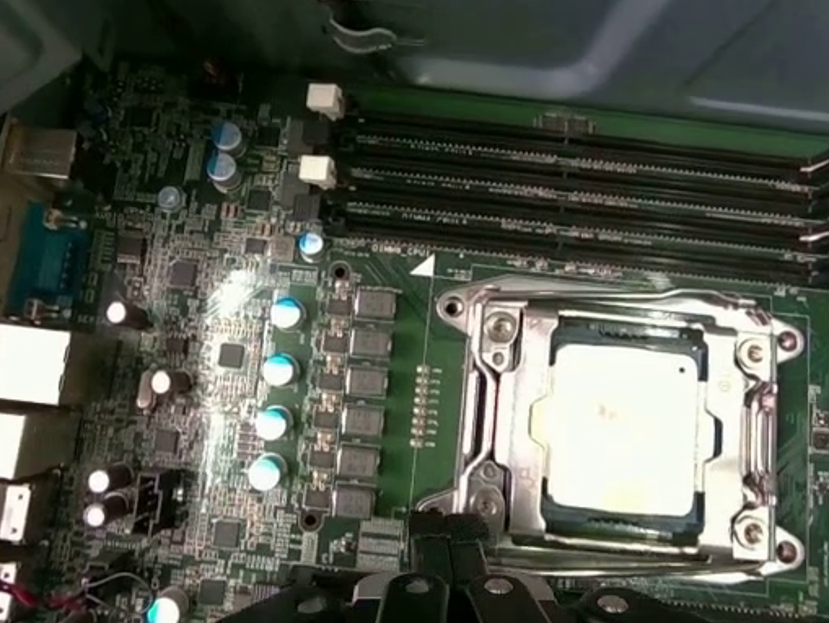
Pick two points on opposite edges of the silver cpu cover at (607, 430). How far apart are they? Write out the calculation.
True span ≈ 8.3 cm
Endpoints: (463, 420), (776, 443)
Span in the image = √((776 - 463)² + (443 - 420)²) = 314 px
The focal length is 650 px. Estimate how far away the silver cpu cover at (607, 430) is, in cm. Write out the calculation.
Distance = focal length × true span / span in the image = 650 × 8.3 / 314 = 17.2 cm
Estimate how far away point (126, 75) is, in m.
0.188
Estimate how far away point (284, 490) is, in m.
0.170
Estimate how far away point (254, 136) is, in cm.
18.6
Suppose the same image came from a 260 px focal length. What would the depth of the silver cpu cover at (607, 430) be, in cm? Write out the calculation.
Distance = focal length × true span / span in the image = 260 × 8.3 / 314 = 6.9 cm
